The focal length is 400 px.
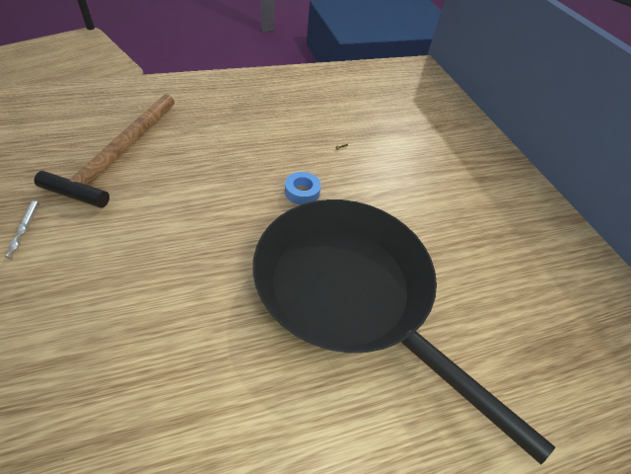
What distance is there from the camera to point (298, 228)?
0.59 m

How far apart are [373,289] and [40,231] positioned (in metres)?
0.48

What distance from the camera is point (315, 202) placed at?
1.938ft

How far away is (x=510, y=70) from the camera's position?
788 millimetres

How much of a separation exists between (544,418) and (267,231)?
0.40m

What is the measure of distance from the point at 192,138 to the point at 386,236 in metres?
0.40

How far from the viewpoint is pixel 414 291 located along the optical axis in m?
0.54

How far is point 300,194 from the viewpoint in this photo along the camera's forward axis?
25.04 inches

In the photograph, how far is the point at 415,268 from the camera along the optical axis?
22.02 inches

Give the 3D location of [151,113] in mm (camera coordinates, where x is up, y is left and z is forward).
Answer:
(225, 299, 724)

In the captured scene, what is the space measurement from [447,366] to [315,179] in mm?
355

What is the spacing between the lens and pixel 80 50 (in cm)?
140.6

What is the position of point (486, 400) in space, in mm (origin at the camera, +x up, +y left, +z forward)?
(-166, -174, 411)

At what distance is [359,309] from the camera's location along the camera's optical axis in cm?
53.1

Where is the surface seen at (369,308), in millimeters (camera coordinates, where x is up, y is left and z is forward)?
(-95, -71, 533)

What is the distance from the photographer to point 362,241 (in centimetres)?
60.6

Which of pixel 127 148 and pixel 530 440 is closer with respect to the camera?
pixel 530 440

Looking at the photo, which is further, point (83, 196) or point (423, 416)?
point (83, 196)

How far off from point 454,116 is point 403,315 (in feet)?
1.70

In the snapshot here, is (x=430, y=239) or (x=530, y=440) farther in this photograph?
(x=430, y=239)

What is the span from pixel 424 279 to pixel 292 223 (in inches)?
7.87

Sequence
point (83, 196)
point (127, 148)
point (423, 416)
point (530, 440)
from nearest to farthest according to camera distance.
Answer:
point (530, 440) → point (423, 416) → point (83, 196) → point (127, 148)

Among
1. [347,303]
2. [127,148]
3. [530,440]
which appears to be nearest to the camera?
[530,440]
